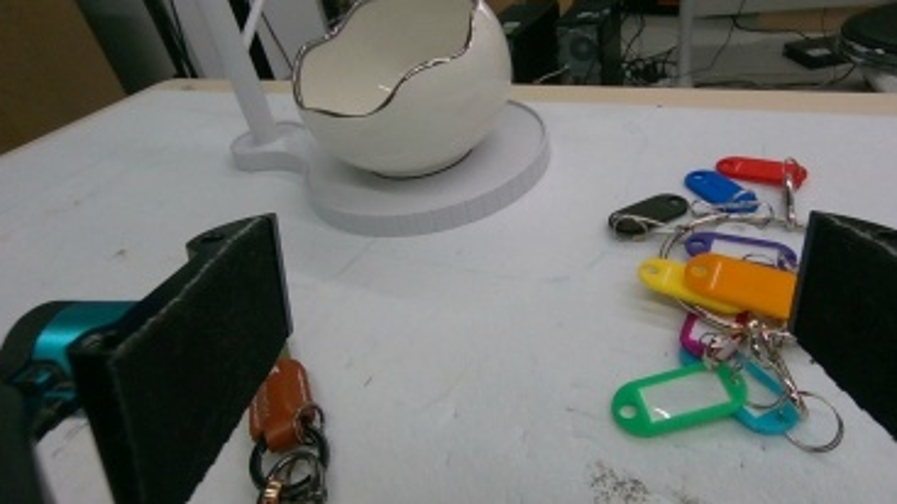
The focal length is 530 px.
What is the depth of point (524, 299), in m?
0.248
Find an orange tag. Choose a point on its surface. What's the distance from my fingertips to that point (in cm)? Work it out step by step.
Where the fingertips would meet: at (523, 243), depth ≈ 11.2 cm
Orange tag: at (282, 400), depth ≈ 20.7 cm
Forward = object depth − fingertip depth = 20.7 − 11.2 = 9.5 cm
Right of the fingertips ≈ -8.6 cm
Down from the fingertips ≈ 6.7 cm
Distance = √(forward² + right² + down²) = √(9.5² + (-8.6)² + 6.7²) = 14.5 cm
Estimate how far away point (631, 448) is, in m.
0.182
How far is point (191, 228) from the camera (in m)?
0.351
